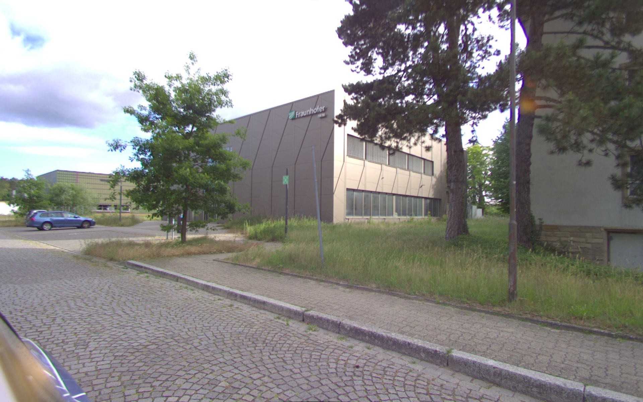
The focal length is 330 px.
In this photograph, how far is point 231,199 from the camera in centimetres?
1338

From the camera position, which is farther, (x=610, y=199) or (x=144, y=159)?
(x=610, y=199)

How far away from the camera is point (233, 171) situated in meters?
12.6

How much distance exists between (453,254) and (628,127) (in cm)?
471

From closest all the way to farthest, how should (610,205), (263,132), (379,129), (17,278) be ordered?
(17,278)
(379,129)
(610,205)
(263,132)

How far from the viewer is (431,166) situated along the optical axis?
123ft

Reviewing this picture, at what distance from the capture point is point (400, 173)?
31.6 metres

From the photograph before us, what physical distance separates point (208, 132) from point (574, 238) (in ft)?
53.1

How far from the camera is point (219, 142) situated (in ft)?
39.4

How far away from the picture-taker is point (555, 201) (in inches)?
598

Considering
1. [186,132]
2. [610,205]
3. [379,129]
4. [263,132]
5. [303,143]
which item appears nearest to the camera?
[379,129]

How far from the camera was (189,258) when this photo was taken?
405 inches

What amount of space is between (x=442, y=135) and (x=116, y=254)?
10.6m

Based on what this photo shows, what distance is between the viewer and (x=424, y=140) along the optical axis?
413 inches

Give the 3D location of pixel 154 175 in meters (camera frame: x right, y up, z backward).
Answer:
(-6.19, 0.93, -12.76)

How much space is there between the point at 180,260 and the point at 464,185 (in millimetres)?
10729

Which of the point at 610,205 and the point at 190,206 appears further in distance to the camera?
the point at 610,205

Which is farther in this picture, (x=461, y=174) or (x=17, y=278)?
(x=461, y=174)

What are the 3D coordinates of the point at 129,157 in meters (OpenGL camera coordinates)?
(-6.93, 1.51, -12.39)

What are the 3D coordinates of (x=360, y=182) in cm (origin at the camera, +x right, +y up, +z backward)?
(350, 132, -2643)

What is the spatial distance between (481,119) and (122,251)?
36.5ft

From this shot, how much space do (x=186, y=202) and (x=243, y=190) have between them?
18.0 meters

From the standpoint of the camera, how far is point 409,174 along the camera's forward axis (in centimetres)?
3291
